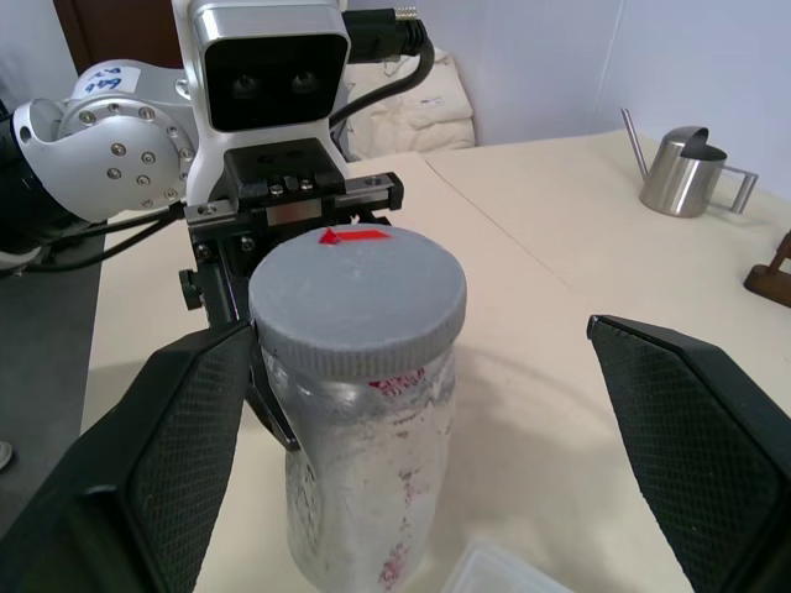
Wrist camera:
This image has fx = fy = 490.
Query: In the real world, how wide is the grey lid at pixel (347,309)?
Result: That'd be about 1.8 inches.
